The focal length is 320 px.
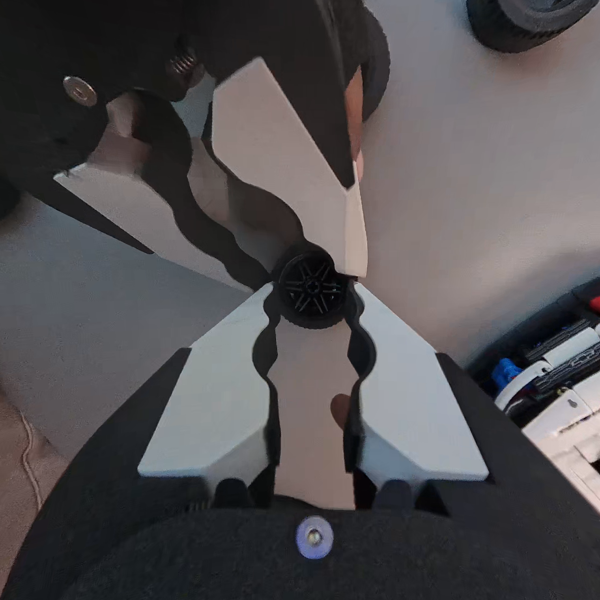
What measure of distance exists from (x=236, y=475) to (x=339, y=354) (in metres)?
0.131

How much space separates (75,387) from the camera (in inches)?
8.68

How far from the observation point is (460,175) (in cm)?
14.9

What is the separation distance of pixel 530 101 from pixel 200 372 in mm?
171

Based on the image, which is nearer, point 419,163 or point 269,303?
point 269,303

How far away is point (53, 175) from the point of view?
97mm

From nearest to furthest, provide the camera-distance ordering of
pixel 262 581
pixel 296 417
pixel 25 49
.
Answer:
pixel 262 581 < pixel 25 49 < pixel 296 417

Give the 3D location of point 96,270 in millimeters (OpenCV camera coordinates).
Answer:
(-113, -16, 187)

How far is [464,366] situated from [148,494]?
7.07 inches

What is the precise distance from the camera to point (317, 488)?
23.6 centimetres

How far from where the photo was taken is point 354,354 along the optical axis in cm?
10.7

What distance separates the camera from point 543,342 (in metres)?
0.168

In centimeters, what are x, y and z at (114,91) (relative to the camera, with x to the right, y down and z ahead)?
(-3.8, -4.3, 7.1)

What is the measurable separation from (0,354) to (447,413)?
26.9 centimetres

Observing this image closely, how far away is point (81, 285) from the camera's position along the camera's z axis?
19.1 cm

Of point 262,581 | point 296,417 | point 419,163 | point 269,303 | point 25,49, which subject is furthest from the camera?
point 296,417

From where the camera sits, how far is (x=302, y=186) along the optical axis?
9.4cm

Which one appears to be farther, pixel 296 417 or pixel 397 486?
pixel 296 417

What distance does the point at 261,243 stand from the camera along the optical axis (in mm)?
171

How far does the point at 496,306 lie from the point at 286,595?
0.569 feet

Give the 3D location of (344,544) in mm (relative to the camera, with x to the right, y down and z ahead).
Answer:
(7, 38, 47)

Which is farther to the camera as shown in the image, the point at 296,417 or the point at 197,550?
the point at 296,417

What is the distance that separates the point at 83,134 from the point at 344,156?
66mm
